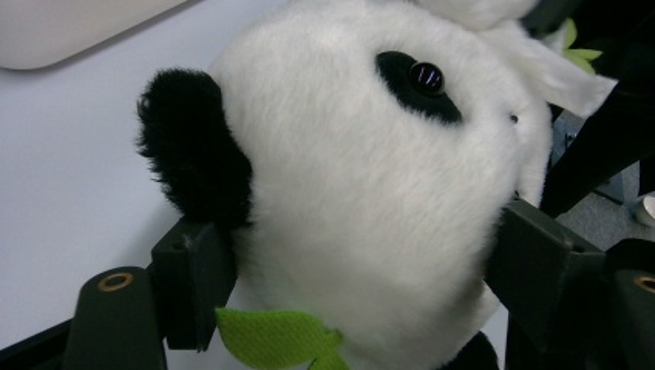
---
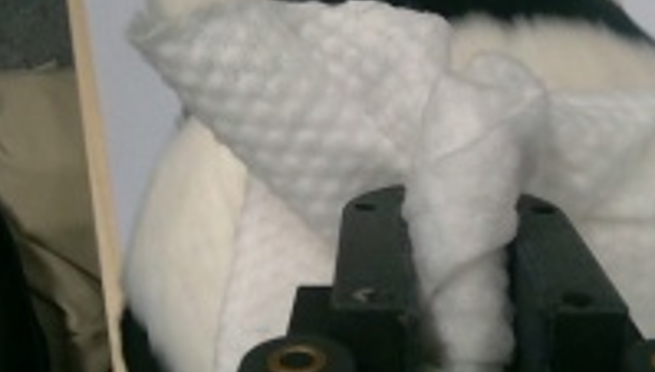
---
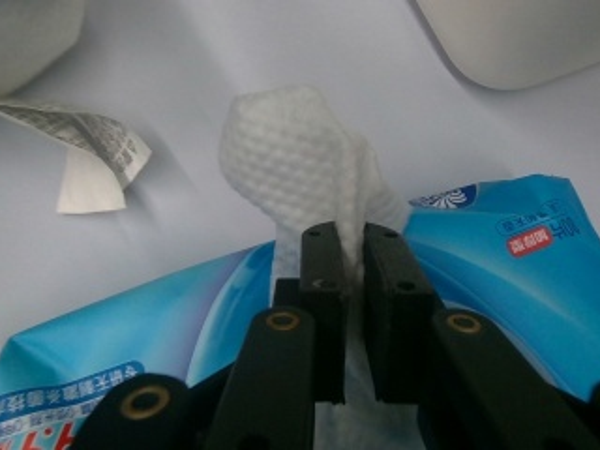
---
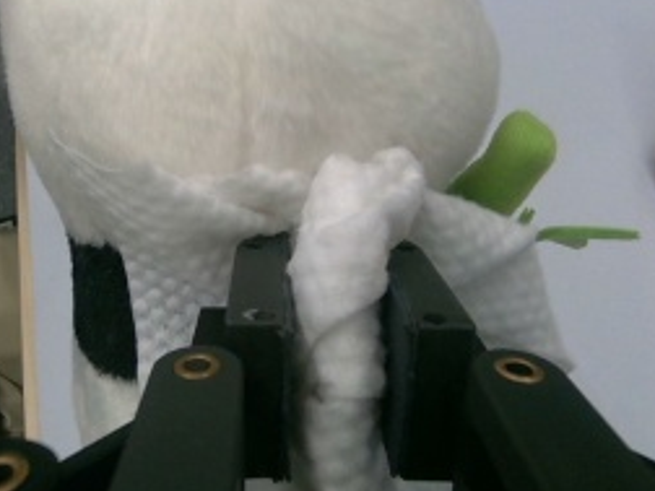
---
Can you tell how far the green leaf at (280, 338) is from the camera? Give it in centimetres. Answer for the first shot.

about 7.8 cm

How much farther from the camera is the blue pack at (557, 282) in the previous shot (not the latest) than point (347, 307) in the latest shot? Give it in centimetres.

2.9 cm

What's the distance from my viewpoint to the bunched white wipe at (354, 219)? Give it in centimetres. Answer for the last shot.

about 9.0 cm

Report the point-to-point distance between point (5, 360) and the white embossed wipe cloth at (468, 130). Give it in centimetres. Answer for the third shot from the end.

about 29.8 cm

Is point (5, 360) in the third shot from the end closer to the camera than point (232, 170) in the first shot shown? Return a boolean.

false

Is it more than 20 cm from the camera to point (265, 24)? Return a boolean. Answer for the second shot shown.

false

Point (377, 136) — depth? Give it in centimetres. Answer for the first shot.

about 7.8 cm

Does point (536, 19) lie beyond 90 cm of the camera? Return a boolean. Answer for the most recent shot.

false

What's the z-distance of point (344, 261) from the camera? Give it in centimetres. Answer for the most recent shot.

about 8.8 cm

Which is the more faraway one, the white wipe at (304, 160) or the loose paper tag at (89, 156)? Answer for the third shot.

the loose paper tag

